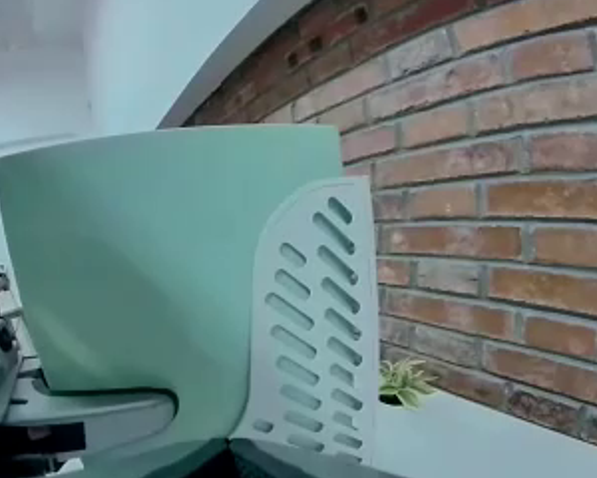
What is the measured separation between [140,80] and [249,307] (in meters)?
1.279

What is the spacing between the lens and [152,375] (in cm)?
15.9

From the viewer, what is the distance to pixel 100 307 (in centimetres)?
14.6

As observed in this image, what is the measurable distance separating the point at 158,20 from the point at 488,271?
3.690 ft

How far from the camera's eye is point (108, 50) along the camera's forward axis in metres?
1.466

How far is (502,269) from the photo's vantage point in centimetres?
41.0

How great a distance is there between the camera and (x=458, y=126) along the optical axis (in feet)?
1.420

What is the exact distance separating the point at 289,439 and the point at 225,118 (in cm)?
91.0

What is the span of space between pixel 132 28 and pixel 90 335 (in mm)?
1445

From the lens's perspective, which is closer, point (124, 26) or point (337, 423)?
point (337, 423)

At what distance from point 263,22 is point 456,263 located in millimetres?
572

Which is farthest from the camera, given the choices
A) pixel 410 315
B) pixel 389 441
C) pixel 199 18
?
pixel 199 18

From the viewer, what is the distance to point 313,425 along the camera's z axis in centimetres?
22.5

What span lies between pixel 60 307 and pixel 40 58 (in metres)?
3.413

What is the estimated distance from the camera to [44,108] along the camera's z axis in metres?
2.100

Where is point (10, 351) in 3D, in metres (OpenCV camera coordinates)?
(-0.184, 0.067, 0.131)

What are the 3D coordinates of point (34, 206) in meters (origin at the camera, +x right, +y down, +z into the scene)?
(-0.143, -0.025, 0.130)

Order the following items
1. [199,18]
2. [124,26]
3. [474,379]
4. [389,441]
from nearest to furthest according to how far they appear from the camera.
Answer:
[389,441], [474,379], [199,18], [124,26]

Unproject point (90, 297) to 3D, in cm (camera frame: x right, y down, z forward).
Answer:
(-11.7, 3.0, 14.3)

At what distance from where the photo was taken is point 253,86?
781 millimetres

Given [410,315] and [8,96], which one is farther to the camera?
[8,96]

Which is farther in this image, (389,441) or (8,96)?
(8,96)

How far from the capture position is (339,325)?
9.25 inches
